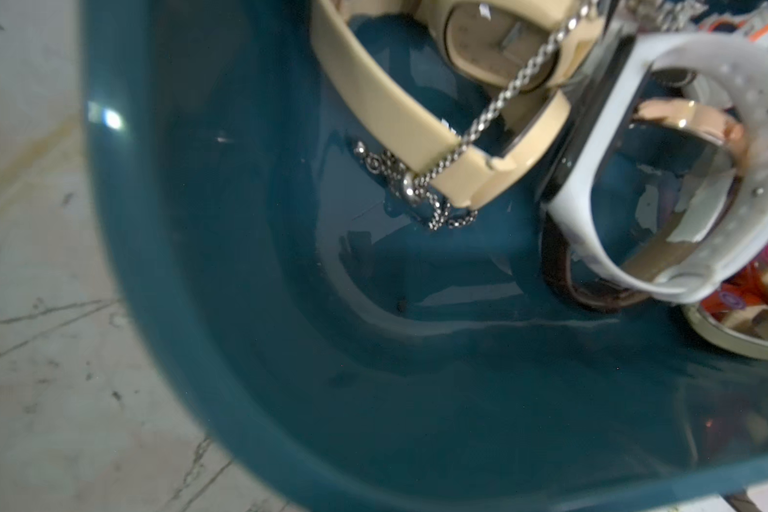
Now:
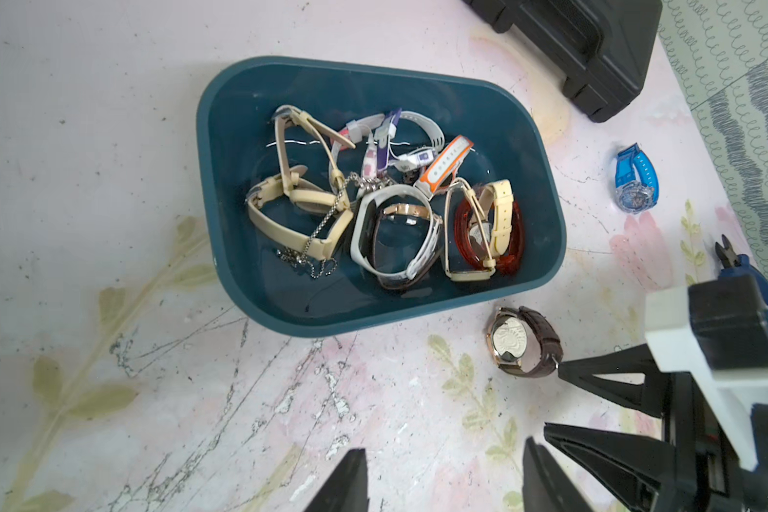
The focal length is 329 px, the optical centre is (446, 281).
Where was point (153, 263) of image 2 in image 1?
[61, 98]
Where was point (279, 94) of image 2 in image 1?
out of view
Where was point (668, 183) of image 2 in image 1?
out of view
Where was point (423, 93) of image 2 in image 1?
out of view
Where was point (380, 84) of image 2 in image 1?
out of view
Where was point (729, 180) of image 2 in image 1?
out of view
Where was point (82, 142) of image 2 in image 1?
out of view
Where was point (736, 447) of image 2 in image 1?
out of view
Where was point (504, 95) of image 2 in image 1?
out of view
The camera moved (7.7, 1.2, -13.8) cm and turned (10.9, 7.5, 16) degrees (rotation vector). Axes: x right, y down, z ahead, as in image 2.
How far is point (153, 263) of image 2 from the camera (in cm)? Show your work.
Match in image 1: (61, 98)
Lens distortion: small, but non-square pixels can throw off triangulation
Depth by eye ≈ 20.9 cm
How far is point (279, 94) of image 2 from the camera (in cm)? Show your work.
Match in image 1: out of view, so can't triangulate
Depth by eye ≈ 21.4 cm
